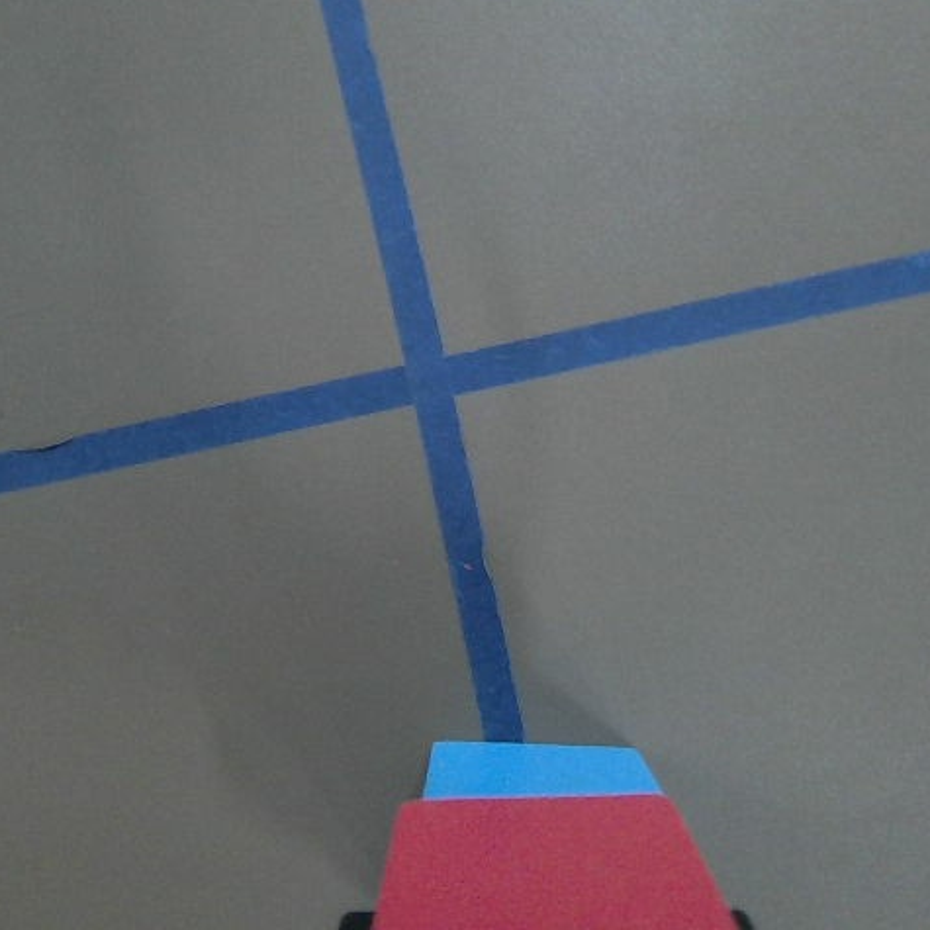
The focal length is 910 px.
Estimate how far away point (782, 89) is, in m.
0.224
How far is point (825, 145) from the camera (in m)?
0.224
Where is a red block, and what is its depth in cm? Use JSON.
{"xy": [582, 862], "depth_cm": 14.6}
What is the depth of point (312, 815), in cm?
22.5
